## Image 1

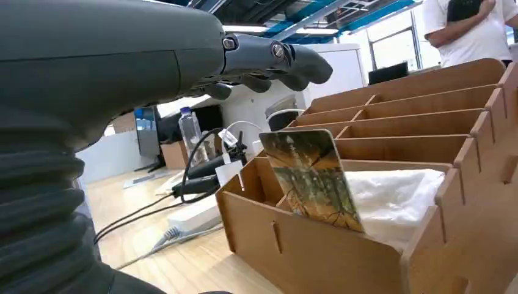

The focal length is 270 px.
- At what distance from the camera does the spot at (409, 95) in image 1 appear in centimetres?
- It's 21.8 cm away.
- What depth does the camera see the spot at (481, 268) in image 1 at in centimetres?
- Approximately 13.8 cm.
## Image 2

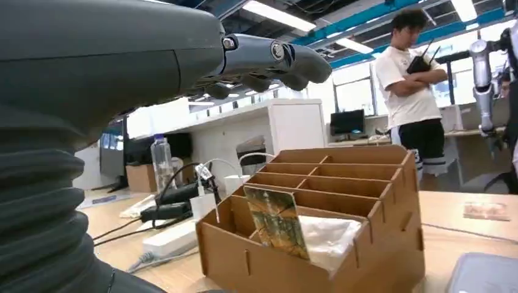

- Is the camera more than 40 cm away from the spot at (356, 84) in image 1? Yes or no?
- yes
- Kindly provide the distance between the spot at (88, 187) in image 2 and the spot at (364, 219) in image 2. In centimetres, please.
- Just about 152.0 cm.
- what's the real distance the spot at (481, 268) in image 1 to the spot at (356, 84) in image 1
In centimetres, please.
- ~48.3 cm
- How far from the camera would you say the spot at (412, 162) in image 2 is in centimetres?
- The depth is 24.8 cm.
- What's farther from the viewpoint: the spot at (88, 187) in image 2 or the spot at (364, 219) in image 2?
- The spot at (88, 187) in image 2 is further away.
